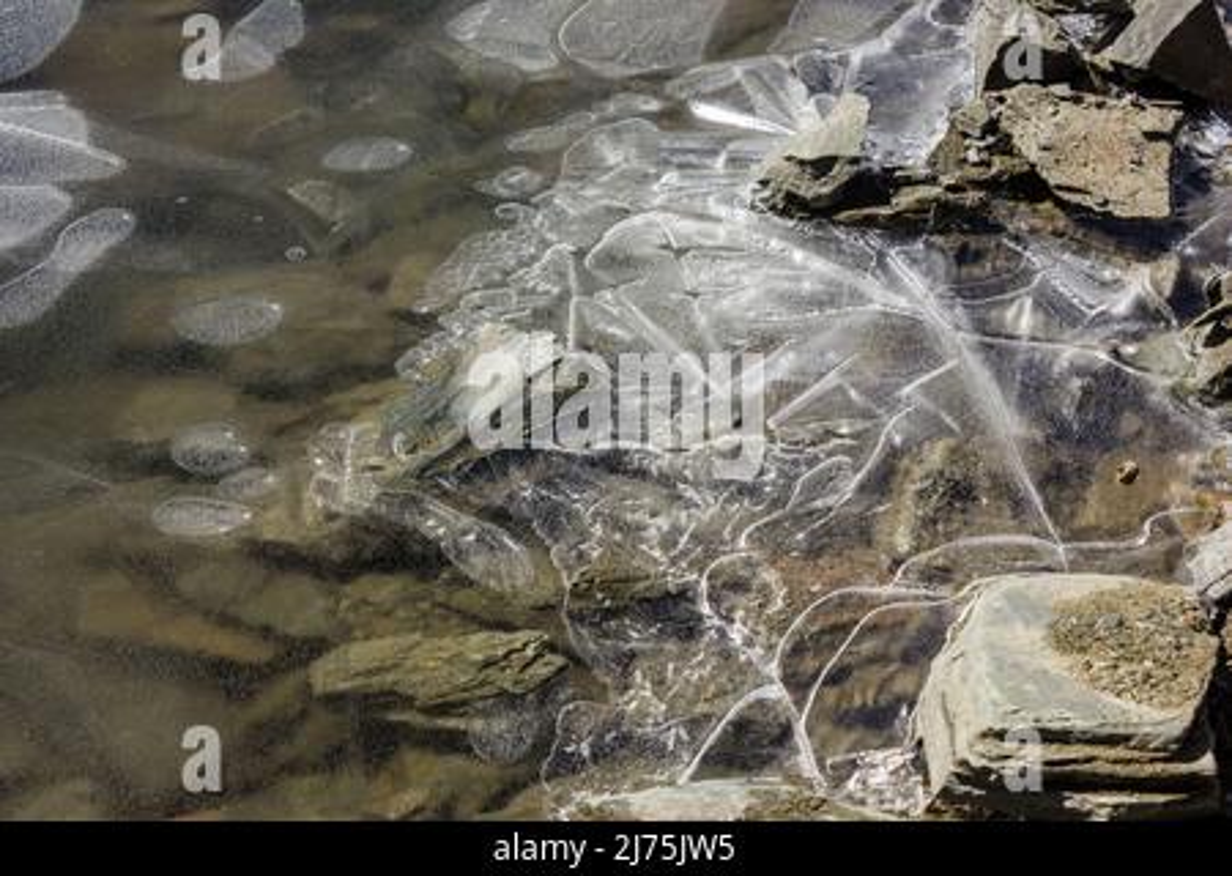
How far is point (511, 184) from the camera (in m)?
4.680
